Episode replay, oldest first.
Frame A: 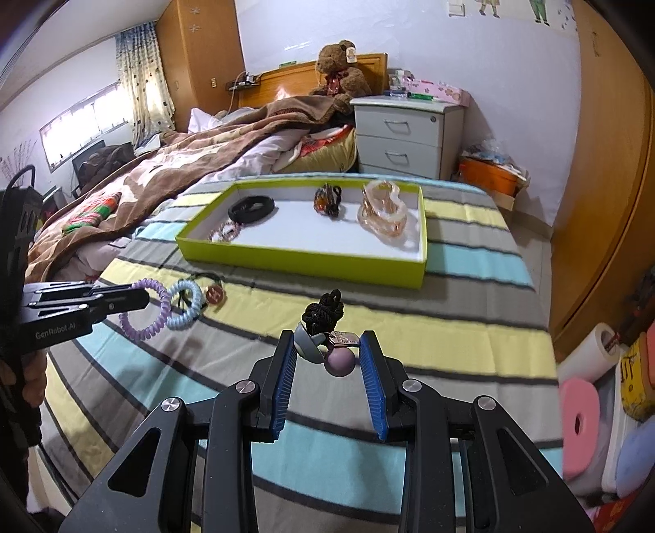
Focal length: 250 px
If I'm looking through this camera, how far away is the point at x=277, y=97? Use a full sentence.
Looking through the camera, the point at x=277, y=97 is about 1.591 m away.

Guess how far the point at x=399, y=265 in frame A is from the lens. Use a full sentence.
The image puts the point at x=399, y=265 in frame A at a depth of 0.201 m.

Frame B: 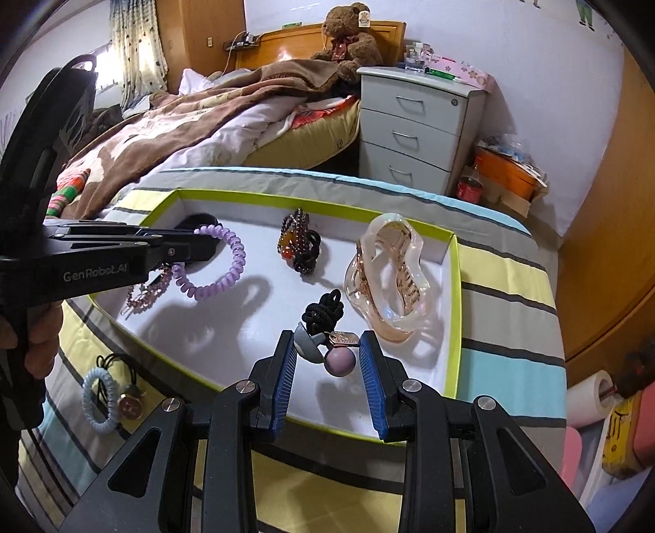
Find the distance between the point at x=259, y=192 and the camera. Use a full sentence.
Measured from the camera, the point at x=259, y=192 is 0.267 m away.

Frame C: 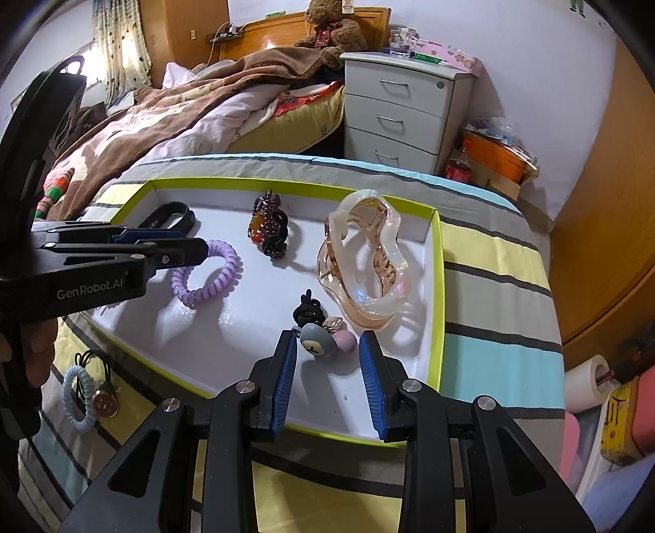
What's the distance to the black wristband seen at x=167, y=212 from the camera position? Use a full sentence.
The distance between the lens and the black wristband seen at x=167, y=212 is 0.206 m.

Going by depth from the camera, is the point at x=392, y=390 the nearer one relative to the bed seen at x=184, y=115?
Yes.

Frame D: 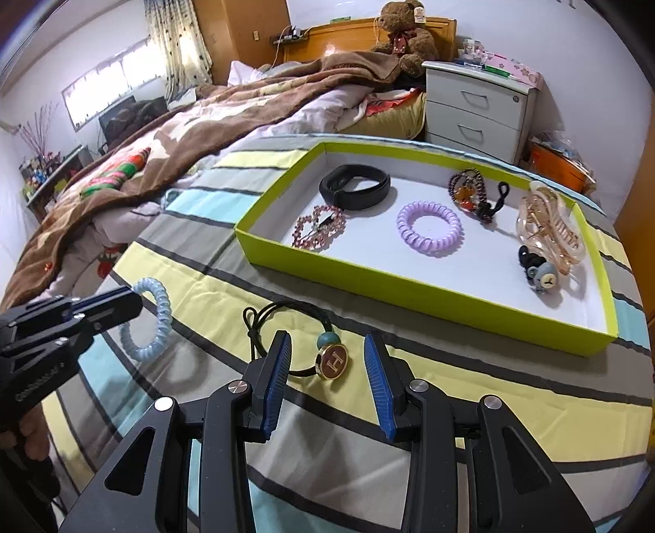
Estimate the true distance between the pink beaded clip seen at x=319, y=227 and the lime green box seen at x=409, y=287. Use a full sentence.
In the real scene, the pink beaded clip seen at x=319, y=227 and the lime green box seen at x=409, y=287 are separated by 0.092 m, point to point.

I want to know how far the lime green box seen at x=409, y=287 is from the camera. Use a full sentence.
From the look of it, the lime green box seen at x=409, y=287 is 0.126 m from the camera.

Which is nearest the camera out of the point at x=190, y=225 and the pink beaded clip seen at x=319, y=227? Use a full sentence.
From the camera's viewpoint, the closer of the point at x=190, y=225 and the pink beaded clip seen at x=319, y=227 is the pink beaded clip seen at x=319, y=227.

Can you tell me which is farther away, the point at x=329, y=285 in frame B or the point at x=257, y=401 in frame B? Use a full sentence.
Of the point at x=329, y=285 in frame B and the point at x=257, y=401 in frame B, the more distant from the viewpoint is the point at x=329, y=285 in frame B.

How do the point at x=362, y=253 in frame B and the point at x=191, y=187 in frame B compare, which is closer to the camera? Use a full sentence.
Of the point at x=191, y=187 in frame B and the point at x=362, y=253 in frame B, the one nearer the lens is the point at x=362, y=253 in frame B.

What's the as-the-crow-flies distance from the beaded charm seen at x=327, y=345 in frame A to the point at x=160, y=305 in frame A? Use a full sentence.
From the beaded charm seen at x=327, y=345 in frame A to the point at x=160, y=305 in frame A it is 0.217 m.

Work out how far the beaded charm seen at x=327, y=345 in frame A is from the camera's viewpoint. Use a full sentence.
From where the picture was taken, the beaded charm seen at x=327, y=345 in frame A is about 0.116 m away.

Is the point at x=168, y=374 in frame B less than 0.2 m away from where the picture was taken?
Yes.

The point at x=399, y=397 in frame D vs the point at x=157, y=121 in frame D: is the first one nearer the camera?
Yes.

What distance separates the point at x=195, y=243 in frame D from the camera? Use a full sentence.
From the look of it, the point at x=195, y=243 in frame D is 0.217 m from the camera.

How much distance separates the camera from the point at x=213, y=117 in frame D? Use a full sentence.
From the lens, the point at x=213, y=117 in frame D is about 0.820 m away.

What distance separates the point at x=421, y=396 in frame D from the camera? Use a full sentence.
In camera coordinates, the point at x=421, y=396 in frame D has a depth of 0.070 m.

